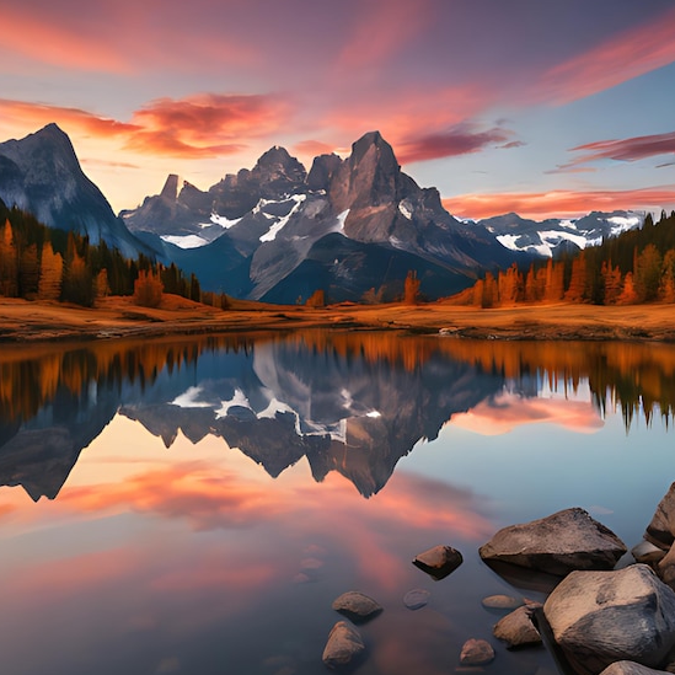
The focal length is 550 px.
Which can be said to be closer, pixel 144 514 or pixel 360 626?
pixel 360 626

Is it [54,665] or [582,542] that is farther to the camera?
[582,542]

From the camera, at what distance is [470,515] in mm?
17596

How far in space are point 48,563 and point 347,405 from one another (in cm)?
2929

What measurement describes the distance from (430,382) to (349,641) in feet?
141

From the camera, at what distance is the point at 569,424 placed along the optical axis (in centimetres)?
3255

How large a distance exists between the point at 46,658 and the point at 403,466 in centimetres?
1614

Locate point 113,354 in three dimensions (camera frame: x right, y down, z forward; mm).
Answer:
(-31083, 2497, 77591)

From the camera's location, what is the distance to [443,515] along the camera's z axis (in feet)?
57.9

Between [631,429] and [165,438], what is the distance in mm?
26034

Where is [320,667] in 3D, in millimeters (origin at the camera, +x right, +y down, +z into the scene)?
(-298, 5773, 9566)

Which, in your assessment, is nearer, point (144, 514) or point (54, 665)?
point (54, 665)

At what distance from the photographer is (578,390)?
46.1 m

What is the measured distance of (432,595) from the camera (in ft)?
39.4

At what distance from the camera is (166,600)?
12.1m

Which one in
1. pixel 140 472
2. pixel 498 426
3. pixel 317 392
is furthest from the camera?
pixel 317 392

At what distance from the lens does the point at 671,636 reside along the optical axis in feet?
30.9

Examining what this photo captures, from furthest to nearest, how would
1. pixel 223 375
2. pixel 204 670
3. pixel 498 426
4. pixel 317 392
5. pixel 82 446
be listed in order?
pixel 223 375, pixel 317 392, pixel 498 426, pixel 82 446, pixel 204 670

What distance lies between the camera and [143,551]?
14.9 meters

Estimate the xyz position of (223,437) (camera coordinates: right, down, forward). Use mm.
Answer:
(-6468, 5686, 31398)

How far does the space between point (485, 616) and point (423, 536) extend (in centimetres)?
463

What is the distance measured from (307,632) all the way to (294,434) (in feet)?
69.6

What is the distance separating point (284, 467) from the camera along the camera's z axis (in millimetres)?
24382
